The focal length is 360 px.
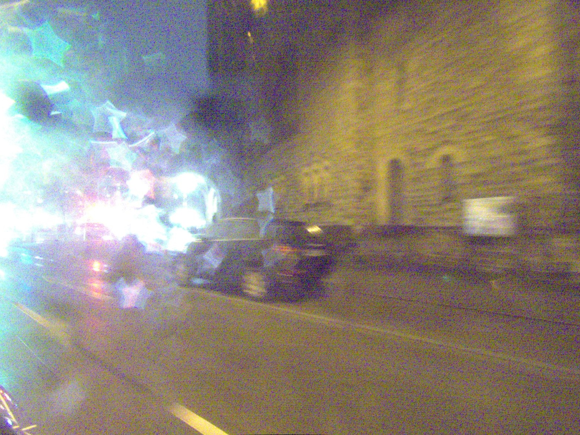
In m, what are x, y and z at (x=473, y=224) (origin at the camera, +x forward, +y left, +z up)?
(9.88, -4.99, -0.20)

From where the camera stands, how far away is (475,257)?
10.1m

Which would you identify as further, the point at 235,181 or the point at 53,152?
the point at 53,152

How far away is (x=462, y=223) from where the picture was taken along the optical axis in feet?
34.8

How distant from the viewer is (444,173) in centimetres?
1155

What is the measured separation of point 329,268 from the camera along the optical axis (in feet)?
22.9

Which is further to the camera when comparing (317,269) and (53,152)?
(53,152)

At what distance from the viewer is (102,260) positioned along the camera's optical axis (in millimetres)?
16129

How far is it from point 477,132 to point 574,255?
12.9 ft

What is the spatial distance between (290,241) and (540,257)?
611 cm

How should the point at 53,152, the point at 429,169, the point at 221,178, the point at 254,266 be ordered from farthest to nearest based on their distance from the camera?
the point at 53,152, the point at 221,178, the point at 429,169, the point at 254,266

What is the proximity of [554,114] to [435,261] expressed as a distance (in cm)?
498

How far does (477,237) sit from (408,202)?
3.01 m

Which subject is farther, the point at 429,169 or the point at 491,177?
the point at 429,169

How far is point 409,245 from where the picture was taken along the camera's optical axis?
1216cm

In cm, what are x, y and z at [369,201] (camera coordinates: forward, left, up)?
(1429, -314, 62)

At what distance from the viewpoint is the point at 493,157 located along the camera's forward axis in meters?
9.65

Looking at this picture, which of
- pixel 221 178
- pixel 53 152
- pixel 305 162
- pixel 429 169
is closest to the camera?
pixel 429 169

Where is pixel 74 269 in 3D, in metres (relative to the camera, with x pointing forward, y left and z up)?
(12.54, 7.53, -1.75)

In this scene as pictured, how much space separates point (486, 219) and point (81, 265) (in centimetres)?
1405

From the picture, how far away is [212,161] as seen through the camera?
28.0 m

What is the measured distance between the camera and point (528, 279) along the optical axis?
27.4ft

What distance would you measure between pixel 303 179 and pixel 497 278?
11037mm
